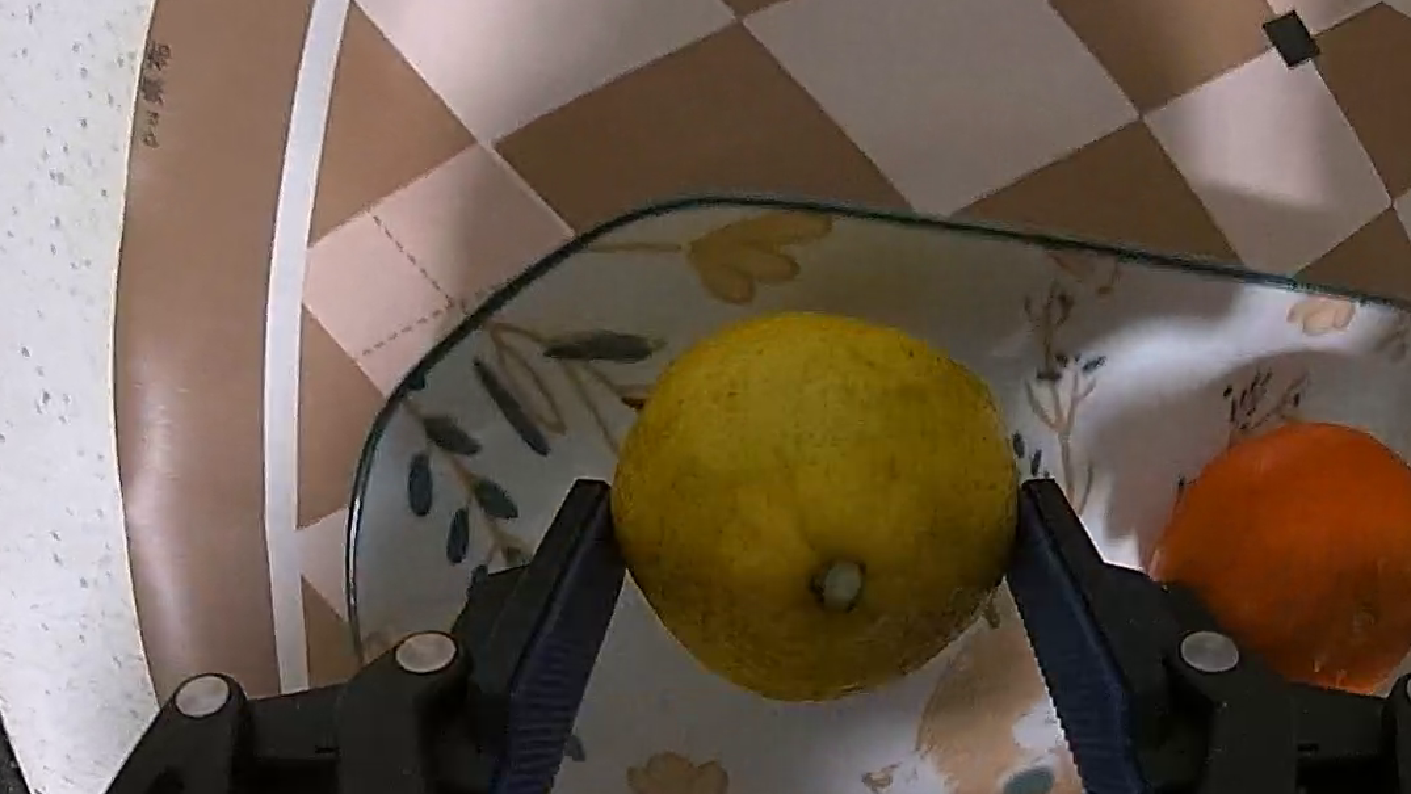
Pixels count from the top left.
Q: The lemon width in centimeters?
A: 5.3
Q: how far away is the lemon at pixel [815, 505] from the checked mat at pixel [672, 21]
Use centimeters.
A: 9.2
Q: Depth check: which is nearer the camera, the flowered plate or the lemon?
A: lemon
